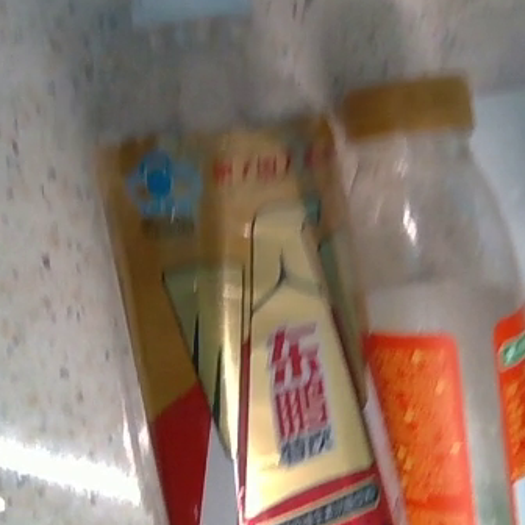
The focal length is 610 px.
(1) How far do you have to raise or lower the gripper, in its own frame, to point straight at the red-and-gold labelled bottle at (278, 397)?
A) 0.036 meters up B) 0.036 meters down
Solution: B
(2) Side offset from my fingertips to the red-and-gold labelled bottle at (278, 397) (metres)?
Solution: 0.003 meters to the right
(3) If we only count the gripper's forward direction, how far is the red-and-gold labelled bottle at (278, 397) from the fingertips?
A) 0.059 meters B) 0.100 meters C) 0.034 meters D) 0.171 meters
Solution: C
